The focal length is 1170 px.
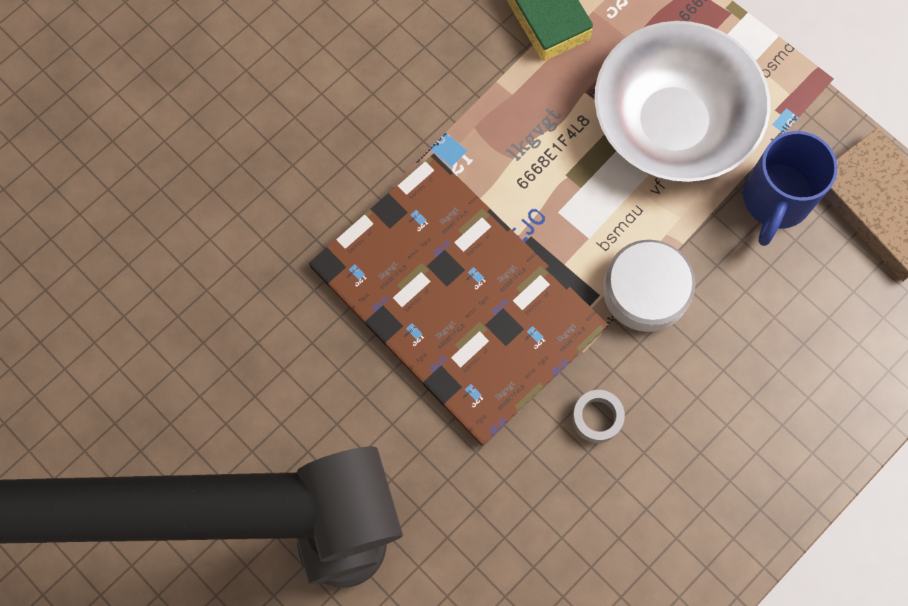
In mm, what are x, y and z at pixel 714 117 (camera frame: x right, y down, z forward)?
(265, -188, 1185)

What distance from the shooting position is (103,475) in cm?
109.6

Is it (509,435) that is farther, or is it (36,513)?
(509,435)

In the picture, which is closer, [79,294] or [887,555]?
[79,294]

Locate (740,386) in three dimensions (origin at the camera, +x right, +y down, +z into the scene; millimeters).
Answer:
(274, 80, 1116)

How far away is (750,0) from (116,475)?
1541 millimetres

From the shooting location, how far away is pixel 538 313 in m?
1.120

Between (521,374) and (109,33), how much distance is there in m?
0.562

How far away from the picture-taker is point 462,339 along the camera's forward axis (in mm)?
1113

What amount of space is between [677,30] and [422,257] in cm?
34.6

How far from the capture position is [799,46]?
83.64 inches

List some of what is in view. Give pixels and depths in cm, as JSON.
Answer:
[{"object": "mug", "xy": [794, 175], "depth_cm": 117.0}]

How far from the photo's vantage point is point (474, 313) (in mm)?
1120

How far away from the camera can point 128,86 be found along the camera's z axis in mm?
1205

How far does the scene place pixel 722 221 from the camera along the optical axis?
116.1 centimetres

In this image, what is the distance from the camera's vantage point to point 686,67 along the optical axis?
1.194 meters

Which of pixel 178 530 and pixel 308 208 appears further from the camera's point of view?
pixel 308 208

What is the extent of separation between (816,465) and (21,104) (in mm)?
868
